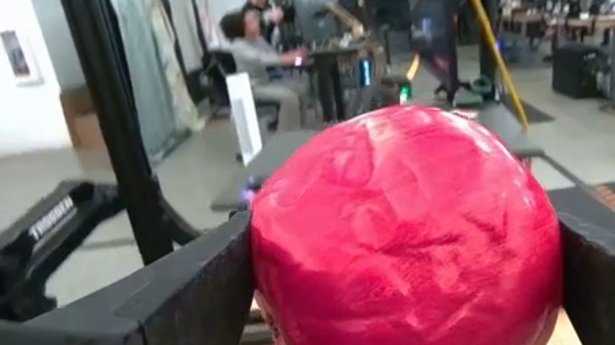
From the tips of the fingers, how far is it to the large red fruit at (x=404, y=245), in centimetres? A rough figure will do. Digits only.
3
